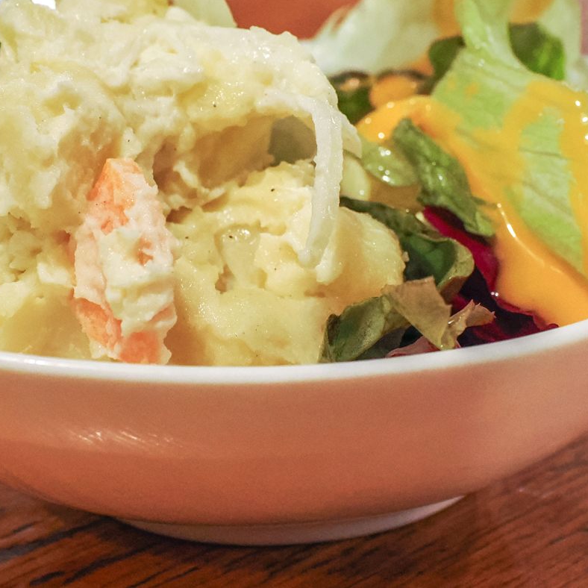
**Question:** Between the mashed potato chunk at (143, 110) and the white ceramic bowl at (182, 410), what's closest to the camera?
**Answer:** The white ceramic bowl is nearer the lens.

**Question:** Determine the distance from the bowl rim at (221, 373) to the bowl foot at (292, 527). Roughly is fine.
**Answer:** Just about 5 cm.

**Question:** Find the depth of the green lettuce piece at (541, 145). Roughly is fine.
**Answer:** About 31 cm from the camera.

